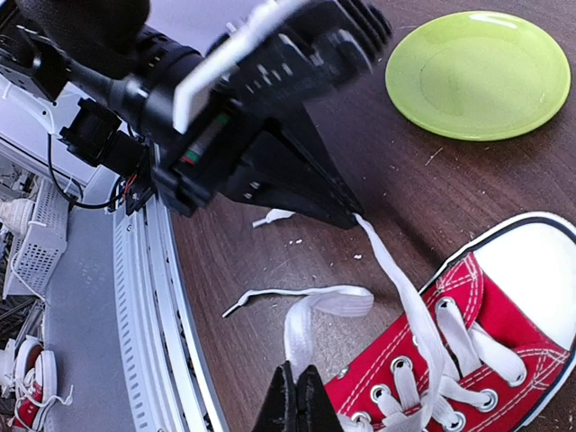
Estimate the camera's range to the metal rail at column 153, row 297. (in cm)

30.6

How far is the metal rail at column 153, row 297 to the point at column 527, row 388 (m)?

0.335

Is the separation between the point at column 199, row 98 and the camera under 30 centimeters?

Yes.

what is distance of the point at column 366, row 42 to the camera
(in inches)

2.7

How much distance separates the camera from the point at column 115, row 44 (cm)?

10.9

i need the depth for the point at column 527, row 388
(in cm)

8.5

